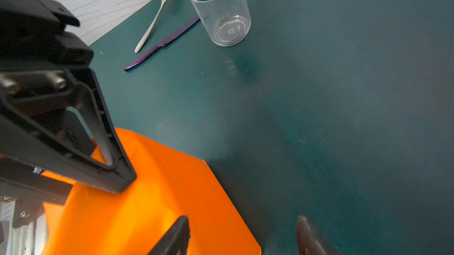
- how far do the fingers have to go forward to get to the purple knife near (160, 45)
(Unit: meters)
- 0.37 meters along the approach axis.
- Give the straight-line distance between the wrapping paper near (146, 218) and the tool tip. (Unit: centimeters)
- approx 6 centimeters
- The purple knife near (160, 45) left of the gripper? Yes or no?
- Yes
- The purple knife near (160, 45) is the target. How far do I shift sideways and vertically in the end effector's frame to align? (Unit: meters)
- Move the gripper 0.18 meters left and 0.07 meters up.
